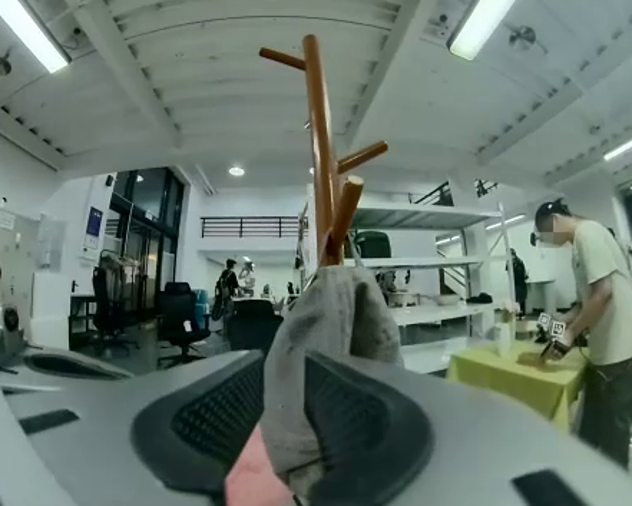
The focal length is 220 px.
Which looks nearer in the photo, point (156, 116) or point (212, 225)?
point (156, 116)

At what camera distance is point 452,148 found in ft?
7.691

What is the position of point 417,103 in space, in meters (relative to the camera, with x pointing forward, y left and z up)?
(1.688, -0.961, 1.334)

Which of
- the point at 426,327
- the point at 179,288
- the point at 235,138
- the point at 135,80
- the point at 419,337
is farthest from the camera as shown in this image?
the point at 426,327

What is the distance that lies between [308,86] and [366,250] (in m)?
1.365

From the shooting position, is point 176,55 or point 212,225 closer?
point 176,55

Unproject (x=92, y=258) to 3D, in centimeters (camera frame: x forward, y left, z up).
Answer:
(228.9, 335.5, -11.1)

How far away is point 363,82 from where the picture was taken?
1.477 meters

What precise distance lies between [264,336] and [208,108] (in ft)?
6.726

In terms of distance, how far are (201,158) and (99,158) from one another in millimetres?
1366

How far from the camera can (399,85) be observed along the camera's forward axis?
1.488m

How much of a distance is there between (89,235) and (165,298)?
5.871ft

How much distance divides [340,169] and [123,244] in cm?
465.6

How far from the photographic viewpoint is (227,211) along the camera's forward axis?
4.675 meters

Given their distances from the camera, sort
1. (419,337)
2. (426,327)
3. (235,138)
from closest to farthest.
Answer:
(235,138) → (419,337) → (426,327)

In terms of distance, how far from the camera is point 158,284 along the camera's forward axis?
13.370ft

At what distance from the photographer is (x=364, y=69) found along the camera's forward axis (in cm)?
135.2

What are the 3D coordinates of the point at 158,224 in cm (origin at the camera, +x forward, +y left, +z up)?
(399.4, 343.3, 62.5)

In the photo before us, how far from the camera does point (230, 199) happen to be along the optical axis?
185.67 inches

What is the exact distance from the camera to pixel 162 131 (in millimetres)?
1527

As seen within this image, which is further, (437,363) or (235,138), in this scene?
(235,138)

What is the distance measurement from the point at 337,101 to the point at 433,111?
0.939 m

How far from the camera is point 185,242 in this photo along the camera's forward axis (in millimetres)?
4184
